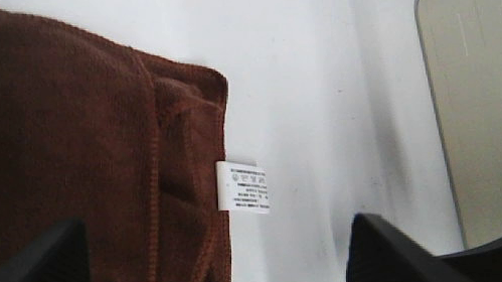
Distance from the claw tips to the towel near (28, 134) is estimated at 110 mm.
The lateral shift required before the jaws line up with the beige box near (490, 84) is 206 mm to the right.
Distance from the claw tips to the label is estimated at 140 mm.
